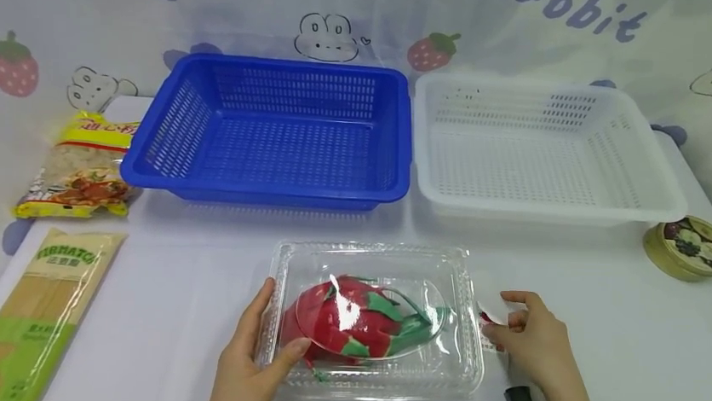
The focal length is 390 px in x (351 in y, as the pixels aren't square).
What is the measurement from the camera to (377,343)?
0.409 metres

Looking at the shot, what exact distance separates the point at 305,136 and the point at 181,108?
188mm

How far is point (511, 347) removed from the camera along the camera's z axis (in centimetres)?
44.1

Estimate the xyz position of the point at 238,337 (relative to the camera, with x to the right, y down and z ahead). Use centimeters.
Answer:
(-10.6, 13.7, 37.6)

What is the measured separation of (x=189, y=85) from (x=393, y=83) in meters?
0.305

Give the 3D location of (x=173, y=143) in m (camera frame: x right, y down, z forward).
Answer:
(-0.253, -0.089, 0.558)

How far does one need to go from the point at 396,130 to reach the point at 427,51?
14.4cm

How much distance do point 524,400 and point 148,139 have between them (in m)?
0.553

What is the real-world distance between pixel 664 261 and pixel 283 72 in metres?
0.630

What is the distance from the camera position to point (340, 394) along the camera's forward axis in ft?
1.443

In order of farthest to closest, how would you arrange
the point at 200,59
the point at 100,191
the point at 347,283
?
1. the point at 200,59
2. the point at 100,191
3. the point at 347,283

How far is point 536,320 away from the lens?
1.429ft

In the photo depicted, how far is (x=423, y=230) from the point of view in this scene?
0.562 metres

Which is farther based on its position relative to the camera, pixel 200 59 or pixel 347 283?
pixel 200 59

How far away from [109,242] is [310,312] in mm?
289

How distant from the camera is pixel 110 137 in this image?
1.795ft

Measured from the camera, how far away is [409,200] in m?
0.589

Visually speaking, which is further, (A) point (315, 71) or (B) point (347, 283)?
(A) point (315, 71)

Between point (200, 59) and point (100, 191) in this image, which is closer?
point (100, 191)

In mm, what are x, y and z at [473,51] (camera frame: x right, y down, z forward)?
(176, -248, 566)

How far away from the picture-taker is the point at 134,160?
48.4 cm

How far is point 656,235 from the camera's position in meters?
0.540

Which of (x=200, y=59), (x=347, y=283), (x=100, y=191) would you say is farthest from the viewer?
(x=200, y=59)
